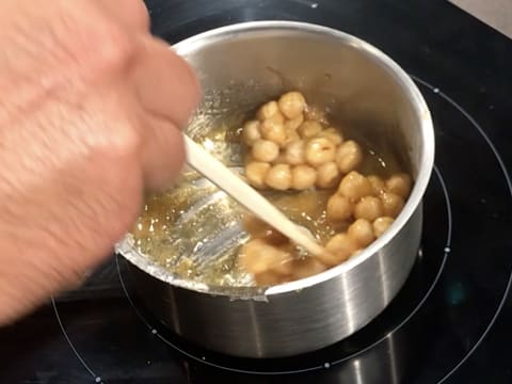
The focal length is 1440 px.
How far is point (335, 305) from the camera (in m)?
0.67
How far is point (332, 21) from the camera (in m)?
0.85
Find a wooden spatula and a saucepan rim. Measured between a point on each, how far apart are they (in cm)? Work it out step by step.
Wooden spatula: pixel (248, 196), depth ≈ 69.3 cm
Saucepan rim: pixel (373, 246), depth ≈ 65.5 cm
Difference in the image plane ≈ 6.2 cm
Depth difference = 69.3 − 65.5 = 3.8 cm
Total distance = √(difference in the image plane² + depth difference²) = √(6.2² + 3.8²) = 7.3 cm
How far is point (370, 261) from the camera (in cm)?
65.9
